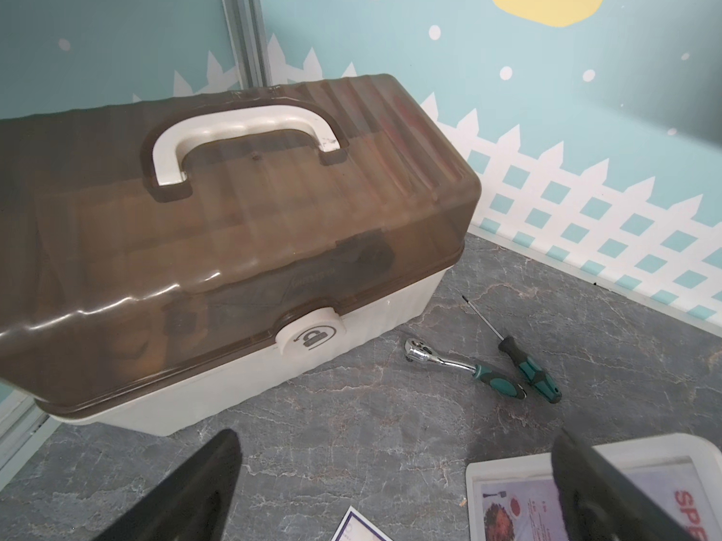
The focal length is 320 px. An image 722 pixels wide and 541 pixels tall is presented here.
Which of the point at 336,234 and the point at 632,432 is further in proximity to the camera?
the point at 632,432

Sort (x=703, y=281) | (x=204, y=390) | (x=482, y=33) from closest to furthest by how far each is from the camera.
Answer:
1. (x=204, y=390)
2. (x=482, y=33)
3. (x=703, y=281)

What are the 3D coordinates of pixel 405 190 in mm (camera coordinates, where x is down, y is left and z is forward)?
(-54, -33, 228)

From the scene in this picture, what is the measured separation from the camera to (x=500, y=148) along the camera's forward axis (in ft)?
1.420

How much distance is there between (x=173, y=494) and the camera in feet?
0.244

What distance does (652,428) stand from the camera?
362 mm

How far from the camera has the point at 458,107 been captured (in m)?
0.419

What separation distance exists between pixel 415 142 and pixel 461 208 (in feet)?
0.209

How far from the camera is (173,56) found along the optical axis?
0.389 m

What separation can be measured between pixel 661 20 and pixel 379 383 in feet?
1.478

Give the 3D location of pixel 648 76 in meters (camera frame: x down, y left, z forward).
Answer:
(-0.195, -0.309, 0.313)

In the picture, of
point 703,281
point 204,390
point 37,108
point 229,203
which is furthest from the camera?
point 703,281

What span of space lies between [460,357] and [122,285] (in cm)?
34.2

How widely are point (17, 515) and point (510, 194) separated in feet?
2.038

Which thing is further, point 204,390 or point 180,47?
point 180,47

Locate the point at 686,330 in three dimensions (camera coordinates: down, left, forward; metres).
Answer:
(0.085, -0.492, 0.440)

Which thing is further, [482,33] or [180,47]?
[180,47]

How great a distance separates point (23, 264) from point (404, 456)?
0.322 m

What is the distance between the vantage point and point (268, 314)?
0.229 metres

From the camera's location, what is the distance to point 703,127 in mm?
320

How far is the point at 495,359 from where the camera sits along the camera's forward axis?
0.396m

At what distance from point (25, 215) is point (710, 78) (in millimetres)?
569

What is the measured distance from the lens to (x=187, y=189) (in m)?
0.213
